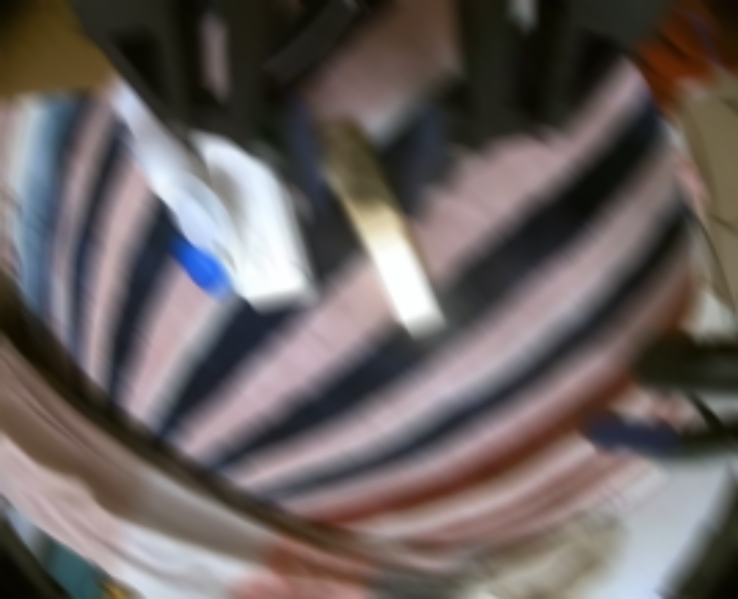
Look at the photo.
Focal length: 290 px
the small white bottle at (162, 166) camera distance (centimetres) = 9.2
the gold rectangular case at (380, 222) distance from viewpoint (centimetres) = 11.0
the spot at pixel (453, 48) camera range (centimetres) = 8.0
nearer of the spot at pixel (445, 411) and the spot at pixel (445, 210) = spot at pixel (445, 210)
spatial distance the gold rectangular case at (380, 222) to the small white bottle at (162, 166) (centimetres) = 10.0
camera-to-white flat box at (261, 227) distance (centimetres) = 10.7
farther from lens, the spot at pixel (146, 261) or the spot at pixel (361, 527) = spot at pixel (361, 527)
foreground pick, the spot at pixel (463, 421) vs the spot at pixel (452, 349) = spot at pixel (452, 349)
